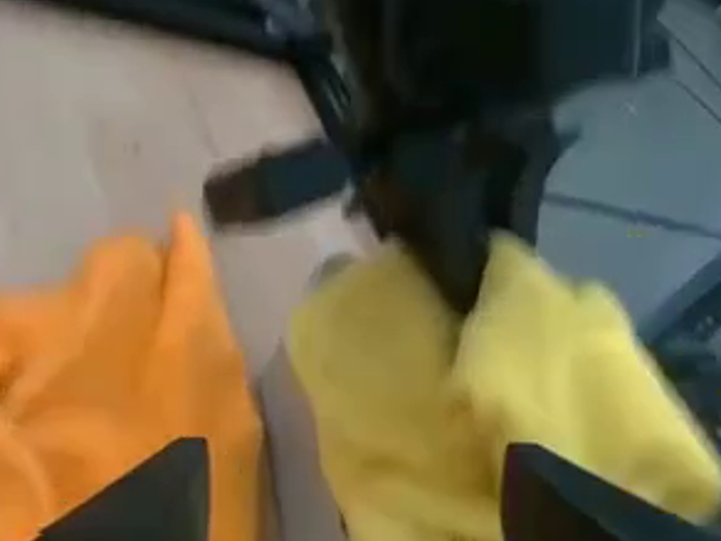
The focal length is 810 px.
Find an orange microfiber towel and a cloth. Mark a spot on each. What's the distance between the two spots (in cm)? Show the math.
Orange microfiber towel: at (16, 371), depth ≈ 35.1 cm
Cloth: at (433, 386), depth ≈ 30.8 cm
Gap across the image ≈ 17.5 cm
Depth gap = 35.1 − 30.8 = 4.3 cm
Distance = √(gap across the image² + depth gap²) = √(17.5² + 4.3²) = 18.0 cm
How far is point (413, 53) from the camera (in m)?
0.260
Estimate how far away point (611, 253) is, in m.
2.693
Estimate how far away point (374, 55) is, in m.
0.267
